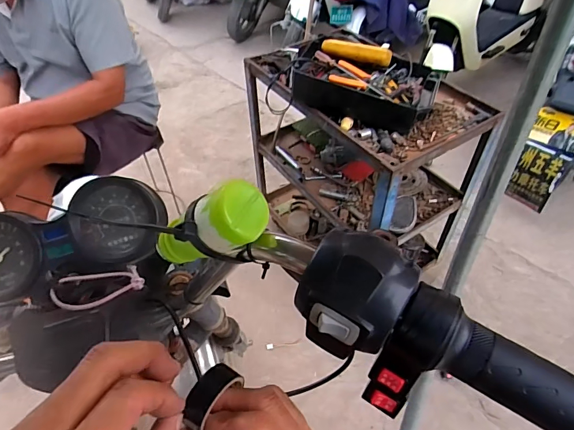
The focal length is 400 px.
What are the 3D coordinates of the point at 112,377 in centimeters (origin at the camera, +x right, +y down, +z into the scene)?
(-9.7, 9.0, 22.2)

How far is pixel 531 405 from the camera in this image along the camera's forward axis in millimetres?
201

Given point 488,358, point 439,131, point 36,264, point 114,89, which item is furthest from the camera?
point 114,89

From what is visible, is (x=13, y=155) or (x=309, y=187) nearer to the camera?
(x=13, y=155)

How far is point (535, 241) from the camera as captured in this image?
4.850ft

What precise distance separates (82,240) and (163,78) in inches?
92.60

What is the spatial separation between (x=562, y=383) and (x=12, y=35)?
1.35 metres

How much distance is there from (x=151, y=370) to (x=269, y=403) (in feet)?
0.26

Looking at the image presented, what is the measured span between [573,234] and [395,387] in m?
1.50

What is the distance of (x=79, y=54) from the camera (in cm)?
107.6

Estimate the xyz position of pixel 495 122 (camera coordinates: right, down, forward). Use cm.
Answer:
(51.4, -22.7, 95.8)

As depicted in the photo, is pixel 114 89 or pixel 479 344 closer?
pixel 479 344

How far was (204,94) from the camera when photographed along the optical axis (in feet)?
8.04

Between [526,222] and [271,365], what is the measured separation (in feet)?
3.62

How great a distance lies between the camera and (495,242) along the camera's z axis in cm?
138.0

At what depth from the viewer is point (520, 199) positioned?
59.15 inches

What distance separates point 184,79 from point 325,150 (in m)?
1.62

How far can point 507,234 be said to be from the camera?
1.54 m

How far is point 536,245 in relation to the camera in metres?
1.47

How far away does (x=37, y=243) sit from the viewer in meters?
0.43

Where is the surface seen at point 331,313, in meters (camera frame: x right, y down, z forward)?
(0.025, 0.054, 0.218)

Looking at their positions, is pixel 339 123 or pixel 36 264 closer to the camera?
pixel 36 264

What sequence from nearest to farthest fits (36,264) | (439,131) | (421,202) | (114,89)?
(36,264) → (439,131) → (114,89) → (421,202)
